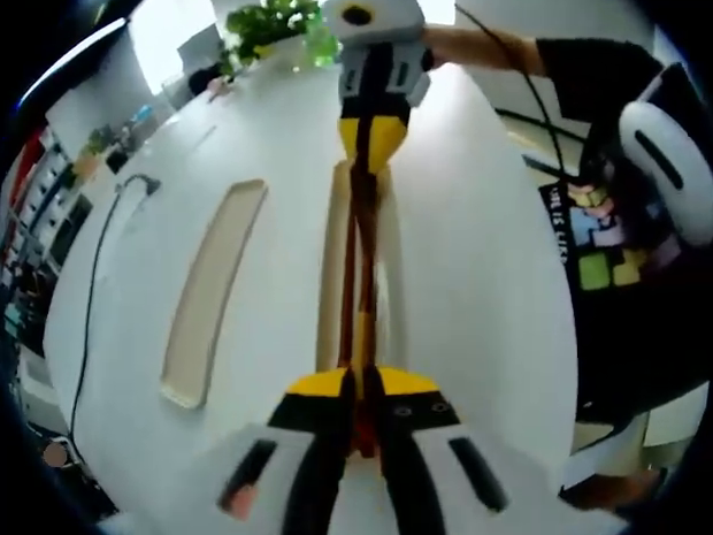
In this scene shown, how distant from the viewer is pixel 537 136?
4.937 ft

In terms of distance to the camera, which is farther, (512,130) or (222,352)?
(512,130)

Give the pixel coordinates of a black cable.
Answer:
(98, 254)

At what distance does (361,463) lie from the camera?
0.364 ft

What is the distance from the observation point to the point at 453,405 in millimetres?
124

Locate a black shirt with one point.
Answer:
(610, 220)

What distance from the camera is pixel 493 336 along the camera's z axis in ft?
0.462

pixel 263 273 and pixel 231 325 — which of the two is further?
pixel 263 273

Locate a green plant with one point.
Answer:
(270,24)

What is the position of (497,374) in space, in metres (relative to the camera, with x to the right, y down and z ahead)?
(0.092, 0.071, 0.128)

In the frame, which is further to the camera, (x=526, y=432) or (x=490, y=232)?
(x=490, y=232)

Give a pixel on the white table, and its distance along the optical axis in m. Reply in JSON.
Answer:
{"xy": [483, 277], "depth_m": 0.164}

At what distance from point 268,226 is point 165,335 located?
0.152m

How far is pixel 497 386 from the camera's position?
0.407 feet

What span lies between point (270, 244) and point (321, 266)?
0.182 feet

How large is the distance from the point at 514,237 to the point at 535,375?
0.117 metres

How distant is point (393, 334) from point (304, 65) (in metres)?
0.864

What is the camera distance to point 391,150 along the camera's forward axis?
6.45 inches

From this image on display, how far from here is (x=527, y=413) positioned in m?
0.109

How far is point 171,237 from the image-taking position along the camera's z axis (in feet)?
0.769

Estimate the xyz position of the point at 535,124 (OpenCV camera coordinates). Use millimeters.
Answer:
(1818, -1452, 1623)
